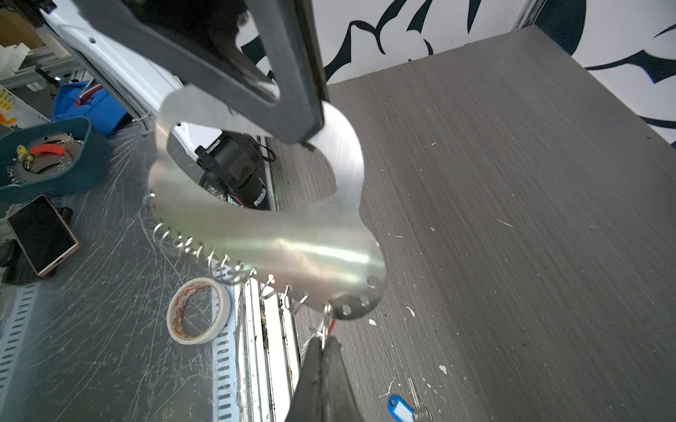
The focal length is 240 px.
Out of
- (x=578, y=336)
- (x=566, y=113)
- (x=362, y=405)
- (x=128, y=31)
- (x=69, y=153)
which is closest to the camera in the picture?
(x=362, y=405)

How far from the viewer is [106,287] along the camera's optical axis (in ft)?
1.39

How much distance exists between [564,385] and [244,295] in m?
0.45

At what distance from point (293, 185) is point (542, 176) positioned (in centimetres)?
45.4

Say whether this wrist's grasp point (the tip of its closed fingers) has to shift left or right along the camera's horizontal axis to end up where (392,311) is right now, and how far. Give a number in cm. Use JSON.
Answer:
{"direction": "right", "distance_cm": 10.7}

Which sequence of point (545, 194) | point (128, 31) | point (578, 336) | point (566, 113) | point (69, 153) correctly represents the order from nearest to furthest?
point (128, 31) → point (578, 336) → point (545, 194) → point (566, 113) → point (69, 153)

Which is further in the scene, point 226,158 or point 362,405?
point 226,158

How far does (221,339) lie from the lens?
1.205ft

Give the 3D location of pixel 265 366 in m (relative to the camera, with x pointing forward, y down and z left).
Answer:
(0.347, 0.210, 0.083)

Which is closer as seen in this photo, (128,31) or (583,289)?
(128,31)

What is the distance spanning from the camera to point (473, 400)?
304 millimetres

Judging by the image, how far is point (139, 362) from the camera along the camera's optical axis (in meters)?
0.37

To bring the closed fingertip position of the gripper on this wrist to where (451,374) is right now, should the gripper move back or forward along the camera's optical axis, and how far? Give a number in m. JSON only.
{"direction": "forward", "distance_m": 0.223}

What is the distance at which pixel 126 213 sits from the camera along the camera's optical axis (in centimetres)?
48.9

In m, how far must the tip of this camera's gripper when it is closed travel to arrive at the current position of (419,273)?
0.32

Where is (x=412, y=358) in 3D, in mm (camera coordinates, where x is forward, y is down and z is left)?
(330, 190, -126)

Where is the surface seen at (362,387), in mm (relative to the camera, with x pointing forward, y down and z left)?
(65, 45, -11)

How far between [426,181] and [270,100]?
41.7 cm

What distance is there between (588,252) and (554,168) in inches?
5.78

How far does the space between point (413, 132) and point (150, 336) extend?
59.0 cm

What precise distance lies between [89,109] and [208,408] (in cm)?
72.0

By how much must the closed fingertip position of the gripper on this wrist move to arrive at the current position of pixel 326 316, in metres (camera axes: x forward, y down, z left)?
(0.013, -0.007, -0.003)

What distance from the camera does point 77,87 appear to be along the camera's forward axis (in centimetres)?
67.7

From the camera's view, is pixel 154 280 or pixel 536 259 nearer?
pixel 536 259

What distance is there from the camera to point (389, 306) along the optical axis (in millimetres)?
361

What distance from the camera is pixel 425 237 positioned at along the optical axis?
399 mm

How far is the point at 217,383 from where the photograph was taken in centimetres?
34.2
